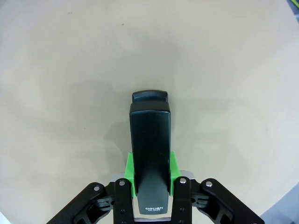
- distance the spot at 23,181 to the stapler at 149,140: 20.5 centimeters.
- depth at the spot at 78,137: 16.6 centimeters.
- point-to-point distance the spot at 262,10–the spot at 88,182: 28.8 centimeters.
